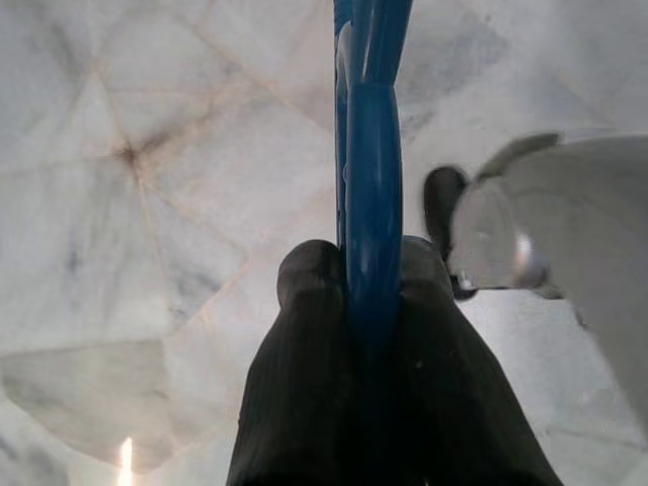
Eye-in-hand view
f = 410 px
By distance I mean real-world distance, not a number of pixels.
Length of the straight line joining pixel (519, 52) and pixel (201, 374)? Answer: About 67.3 centimeters.
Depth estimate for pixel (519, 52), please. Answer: About 52.8 centimeters.
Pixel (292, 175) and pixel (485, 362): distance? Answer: About 55.5 centimeters.
